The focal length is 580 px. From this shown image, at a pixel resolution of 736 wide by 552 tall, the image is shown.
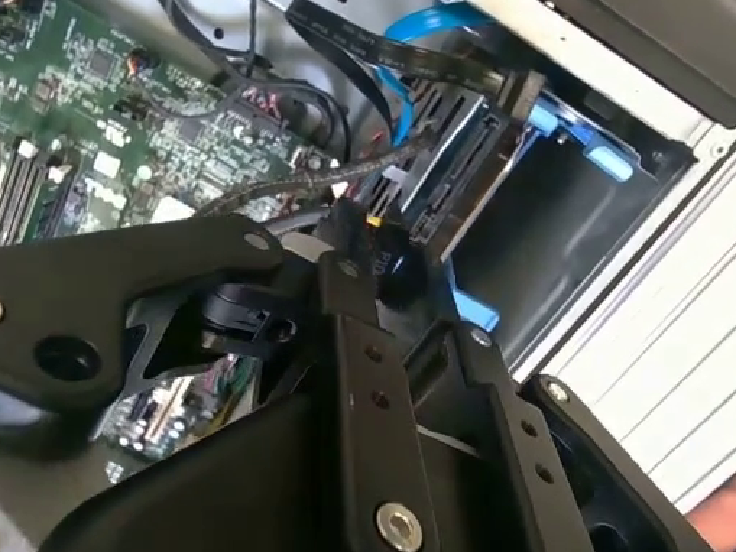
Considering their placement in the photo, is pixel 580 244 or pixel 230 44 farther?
pixel 230 44

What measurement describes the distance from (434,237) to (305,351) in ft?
0.393

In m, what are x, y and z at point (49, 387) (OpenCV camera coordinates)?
(-0.036, 0.013, 0.064)

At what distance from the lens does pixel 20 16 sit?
30.8cm

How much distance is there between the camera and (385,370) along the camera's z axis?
9.2 centimetres

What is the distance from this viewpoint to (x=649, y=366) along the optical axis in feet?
1.343

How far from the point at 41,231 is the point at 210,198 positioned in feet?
0.355

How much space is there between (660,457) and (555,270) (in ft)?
0.959

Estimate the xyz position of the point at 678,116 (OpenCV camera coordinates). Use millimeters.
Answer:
(96, -49, 175)

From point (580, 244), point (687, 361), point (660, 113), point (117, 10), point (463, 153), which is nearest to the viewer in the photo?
point (660, 113)

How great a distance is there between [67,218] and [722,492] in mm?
698

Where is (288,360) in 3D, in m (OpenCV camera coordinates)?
(-0.016, 0.017, 0.114)

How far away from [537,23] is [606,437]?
0.118 meters

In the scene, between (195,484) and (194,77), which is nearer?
(195,484)

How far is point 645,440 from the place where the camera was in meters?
0.436

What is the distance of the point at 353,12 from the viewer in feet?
0.749

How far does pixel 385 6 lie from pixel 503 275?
13.3 centimetres

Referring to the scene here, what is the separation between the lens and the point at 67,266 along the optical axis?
0.082m

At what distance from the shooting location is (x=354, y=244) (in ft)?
0.456

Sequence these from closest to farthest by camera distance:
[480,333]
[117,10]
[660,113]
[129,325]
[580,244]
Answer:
[129,325]
[480,333]
[660,113]
[580,244]
[117,10]

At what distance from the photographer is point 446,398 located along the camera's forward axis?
0.368ft

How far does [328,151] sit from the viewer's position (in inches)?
13.25

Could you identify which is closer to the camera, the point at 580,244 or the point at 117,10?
the point at 580,244
